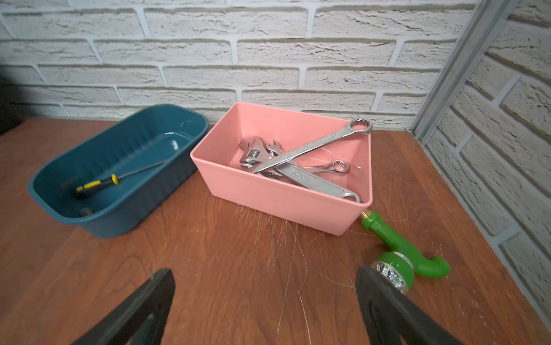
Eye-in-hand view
Given the long wrench @ column 310, row 149 and the storage box @ column 283, row 208, the farther one from the lens is the long wrench.
The blue tub @ column 118, row 167 lies at roughly 371 mm from the camera.
Going straight from the green hose nozzle @ column 398, row 249 to the long wrench @ column 310, row 149 covers 182 mm.
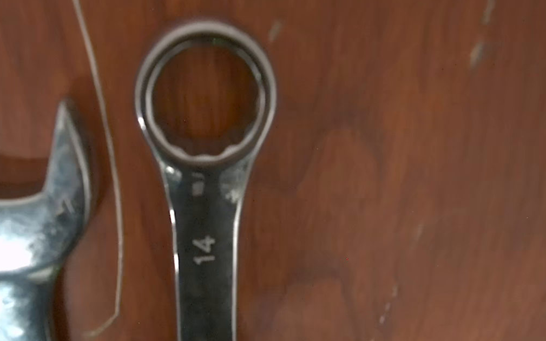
The wrench @ column 206, row 247 lies at roughly 68 mm from the camera.
Going straight from the wrench @ column 206, row 247 to the spot at pixel column 301, row 329 covers 35 mm.
